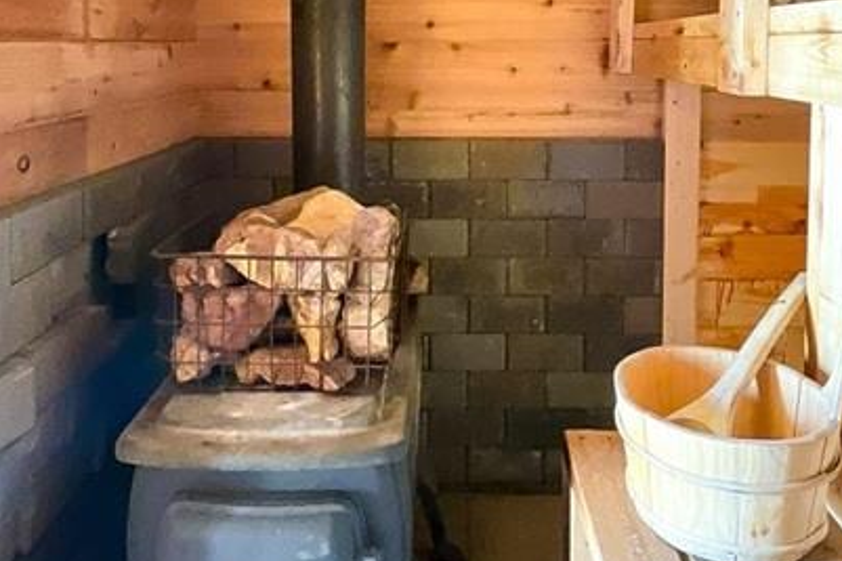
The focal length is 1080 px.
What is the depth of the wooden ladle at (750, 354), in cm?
131.6
